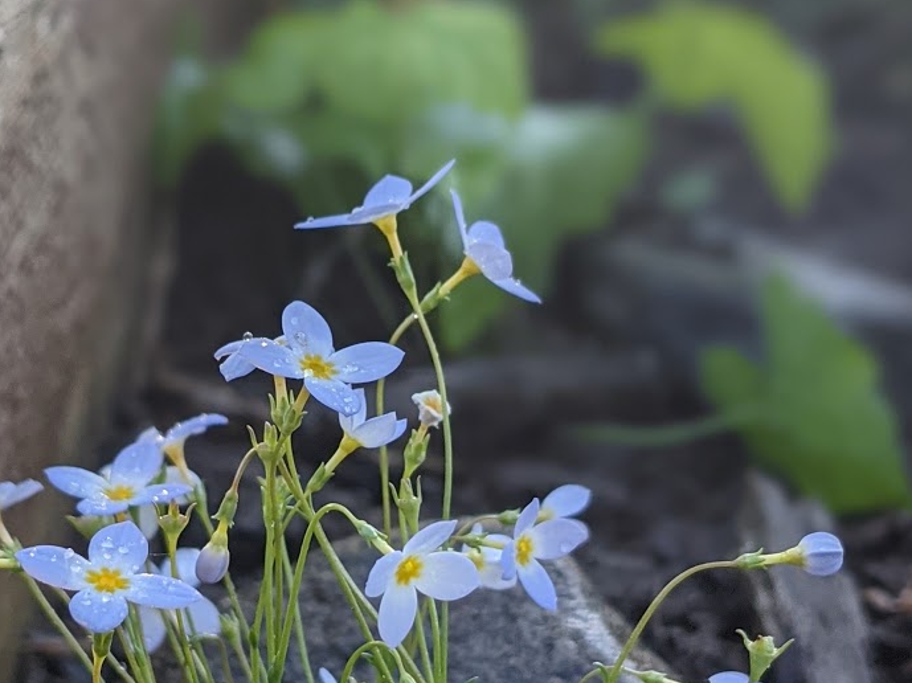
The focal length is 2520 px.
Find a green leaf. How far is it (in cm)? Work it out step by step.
Location: (813, 407)
Edge pixels: (763, 290), (887, 506)
Apparent size = sqrt((887 - 763)^2 + (506 - 290)^2) = 249 px
Real size: about 2.8 cm
Depth = focal length * real size / apparent size = 2520 * 2.8 / 249 = 28.3 cm
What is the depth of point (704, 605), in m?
0.255
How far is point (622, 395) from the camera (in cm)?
32.7
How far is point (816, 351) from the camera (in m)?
0.284
